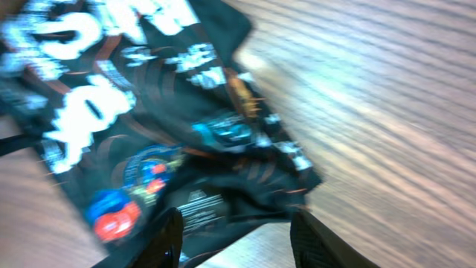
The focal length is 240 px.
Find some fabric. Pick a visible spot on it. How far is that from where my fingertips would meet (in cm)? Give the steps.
Where the fingertips would meet: at (235, 221), depth ≈ 9.5 cm
Fabric: at (132, 100), depth ≈ 18.7 cm
Forward = object depth − fingertip depth = 18.7 − 9.5 = 9.2 cm
Right of the fingertips ≈ -8.0 cm
Down from the fingertips ≈ -6.0 cm
Distance = √(forward² + right² + down²) = √(9.2² + (-8.0)² + (-6.0)²) = 13.6 cm
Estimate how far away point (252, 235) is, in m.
0.20
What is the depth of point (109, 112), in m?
0.19
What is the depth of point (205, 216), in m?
0.18
